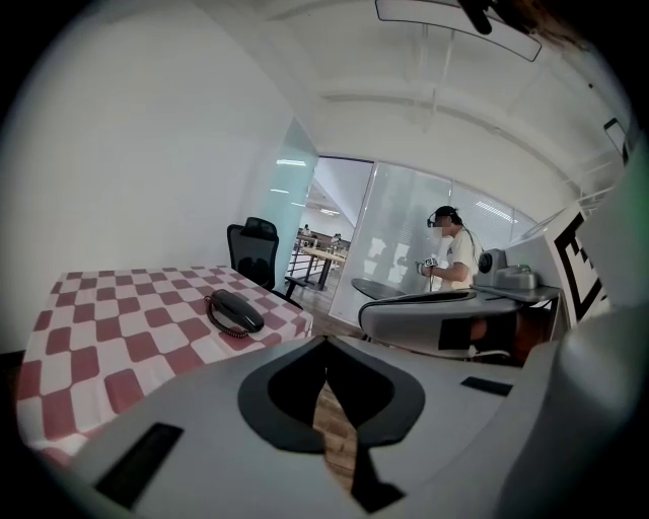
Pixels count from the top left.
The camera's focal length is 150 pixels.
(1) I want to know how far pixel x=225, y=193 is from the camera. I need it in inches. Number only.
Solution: 45.9
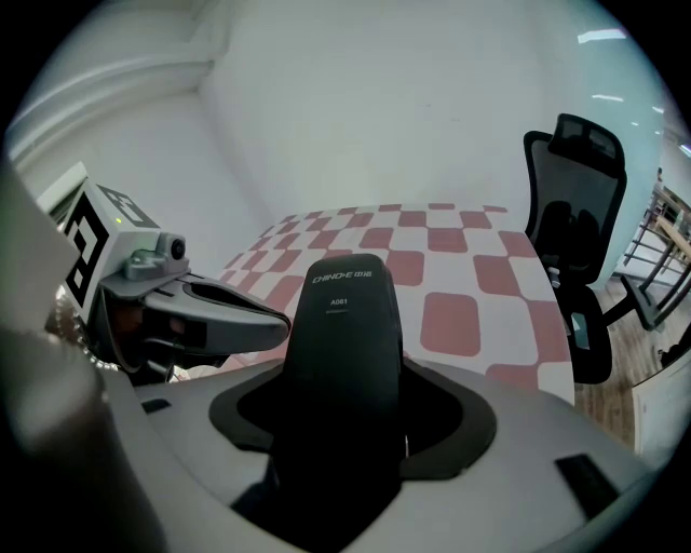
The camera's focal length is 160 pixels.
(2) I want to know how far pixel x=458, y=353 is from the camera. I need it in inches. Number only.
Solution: 5.7
